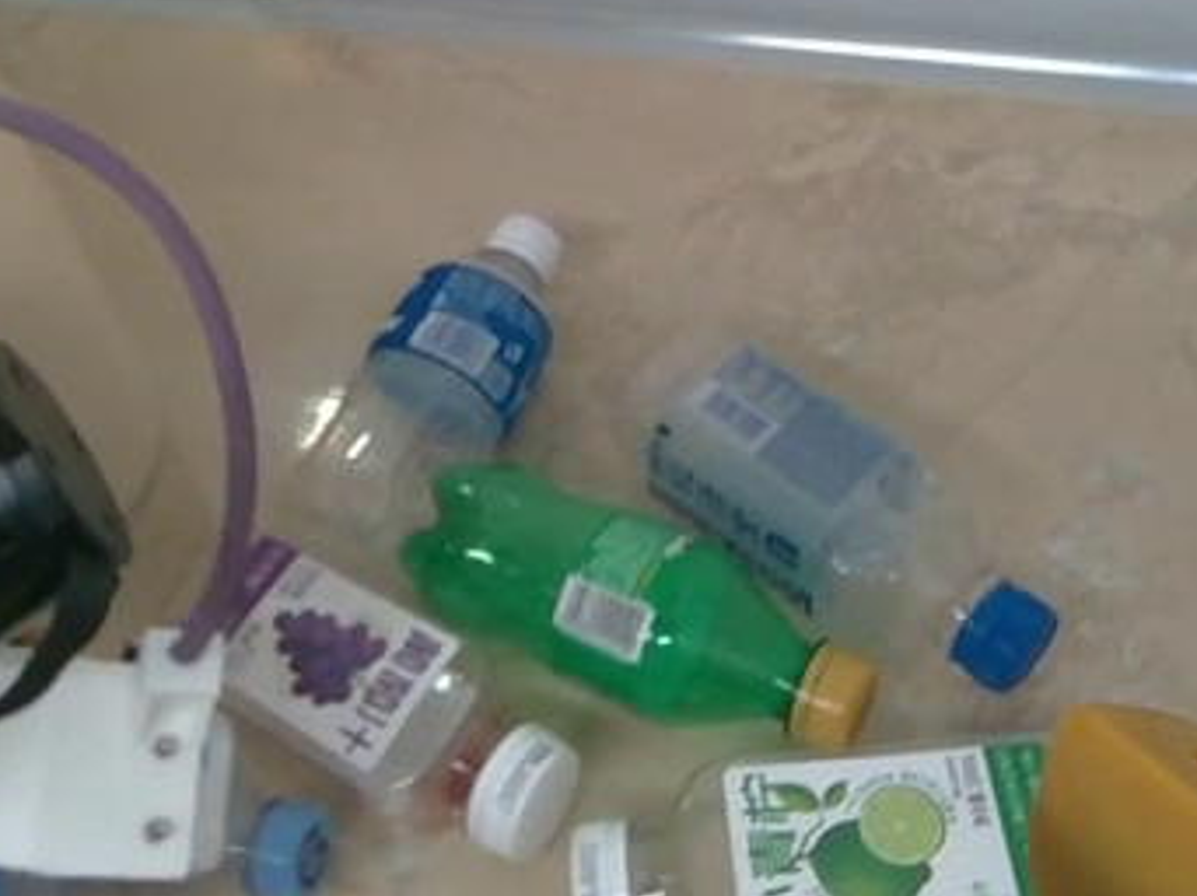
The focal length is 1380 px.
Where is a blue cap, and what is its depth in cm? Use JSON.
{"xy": [1009, 631], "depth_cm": 42.1}
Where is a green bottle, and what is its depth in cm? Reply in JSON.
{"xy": [635, 607], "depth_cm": 43.3}
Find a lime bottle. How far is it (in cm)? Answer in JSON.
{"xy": [799, 869], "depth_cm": 38.6}
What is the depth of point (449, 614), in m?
0.474
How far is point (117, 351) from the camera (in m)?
0.564
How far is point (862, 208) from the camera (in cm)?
60.0
